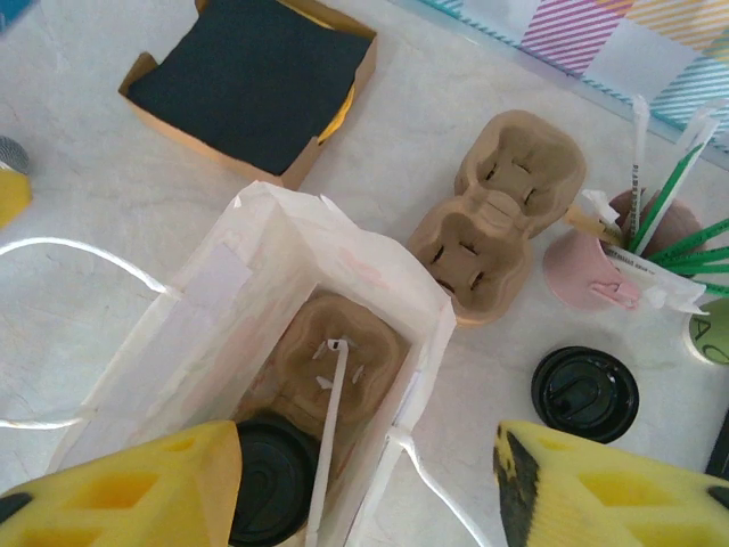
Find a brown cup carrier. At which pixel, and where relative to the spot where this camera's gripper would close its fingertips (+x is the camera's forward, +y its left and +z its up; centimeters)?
(378, 341), offset (33.5, -1.7, -2.8)

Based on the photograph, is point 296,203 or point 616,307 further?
point 616,307

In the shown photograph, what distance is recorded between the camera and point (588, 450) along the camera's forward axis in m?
0.075

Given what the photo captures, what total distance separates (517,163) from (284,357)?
12.12 inches

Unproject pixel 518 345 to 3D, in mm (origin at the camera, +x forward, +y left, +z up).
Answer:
(467, -167, -74)

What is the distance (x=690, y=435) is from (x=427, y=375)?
40.3 centimetres

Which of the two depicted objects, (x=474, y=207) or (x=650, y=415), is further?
(x=650, y=415)

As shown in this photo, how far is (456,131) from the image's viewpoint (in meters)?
0.528

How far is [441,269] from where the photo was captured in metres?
0.438

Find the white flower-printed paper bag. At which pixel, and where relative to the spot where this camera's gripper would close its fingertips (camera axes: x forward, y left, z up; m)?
[342,234], offset (0.140, 0.010, 0.056)

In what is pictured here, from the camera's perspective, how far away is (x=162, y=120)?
1.541 feet

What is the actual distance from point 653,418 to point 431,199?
0.323m

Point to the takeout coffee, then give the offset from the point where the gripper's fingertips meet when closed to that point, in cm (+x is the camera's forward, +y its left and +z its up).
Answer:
(271, 479), offset (22.4, 6.4, -11.0)

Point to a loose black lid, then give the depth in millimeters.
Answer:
(584, 393), 429 millimeters

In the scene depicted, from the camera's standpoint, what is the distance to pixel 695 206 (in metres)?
0.509

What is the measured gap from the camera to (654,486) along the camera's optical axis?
66 mm

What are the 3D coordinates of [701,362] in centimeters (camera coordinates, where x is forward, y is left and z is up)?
(46.6, -35.9, -9.2)

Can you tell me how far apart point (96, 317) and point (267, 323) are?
0.234 metres

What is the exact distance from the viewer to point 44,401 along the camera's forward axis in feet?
1.462

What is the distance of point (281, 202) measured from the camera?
0.239 m

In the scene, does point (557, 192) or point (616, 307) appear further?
point (616, 307)
